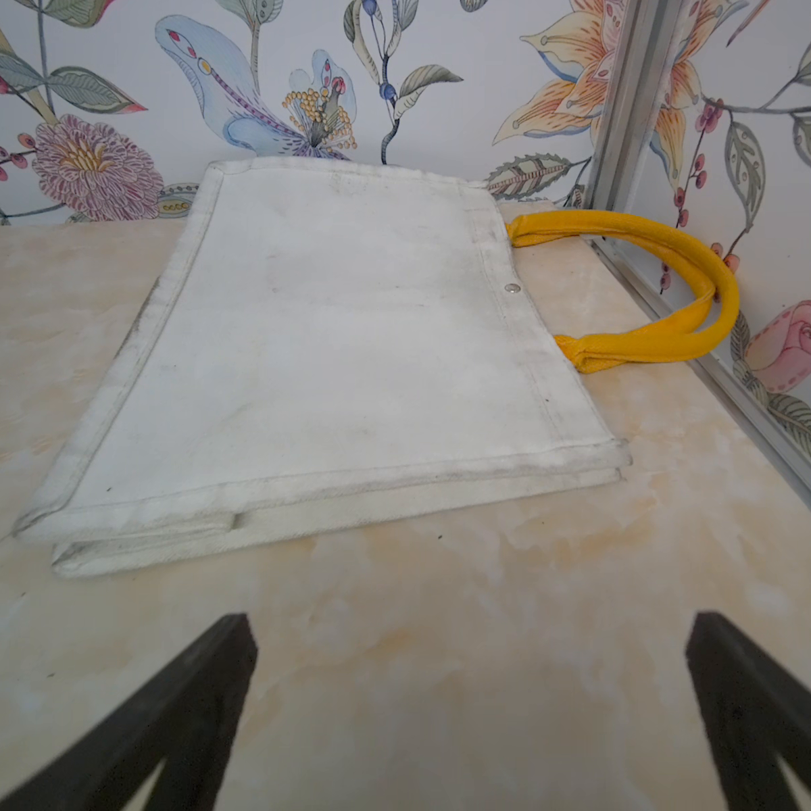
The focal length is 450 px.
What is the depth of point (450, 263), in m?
0.347
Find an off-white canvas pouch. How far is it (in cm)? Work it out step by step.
Location: (328, 336)
Edge pixels: (105, 378), (720, 267)
Size in pixels = √((720 - 105)² + (378 - 267)²) = 625 px
True size ≈ 41.6 cm
Depth = focal length × true size / size in pixels = 450 × 41.6 / 625 = 30.0 cm
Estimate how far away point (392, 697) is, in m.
0.157
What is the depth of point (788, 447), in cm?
26.9
